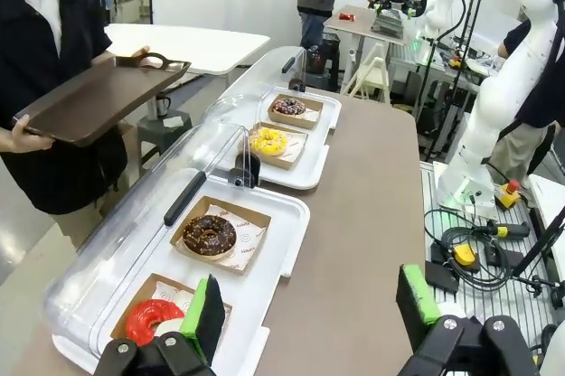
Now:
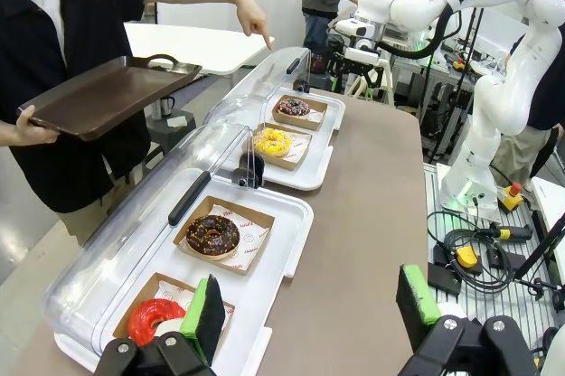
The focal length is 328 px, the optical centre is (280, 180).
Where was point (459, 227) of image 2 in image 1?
[456, 225]
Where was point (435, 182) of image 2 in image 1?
[432, 180]
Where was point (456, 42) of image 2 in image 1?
[451, 40]
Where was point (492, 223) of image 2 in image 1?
[489, 221]
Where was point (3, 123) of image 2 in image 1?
[0, 129]
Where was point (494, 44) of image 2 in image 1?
[489, 42]
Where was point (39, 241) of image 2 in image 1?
[36, 243]
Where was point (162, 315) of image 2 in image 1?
[159, 316]
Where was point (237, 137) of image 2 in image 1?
[232, 137]
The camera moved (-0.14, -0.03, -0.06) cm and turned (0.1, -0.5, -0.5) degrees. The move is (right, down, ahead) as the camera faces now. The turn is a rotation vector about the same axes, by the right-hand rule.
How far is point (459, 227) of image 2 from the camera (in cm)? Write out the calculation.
Same point in image 1: (456, 225)
Lens distortion: too large to triangulate
Depth by eye ≈ 87.5 cm
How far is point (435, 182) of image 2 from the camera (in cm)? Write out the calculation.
Same point in image 1: (432, 180)
Lens distortion: too large to triangulate
Depth by eye ≈ 103.4 cm
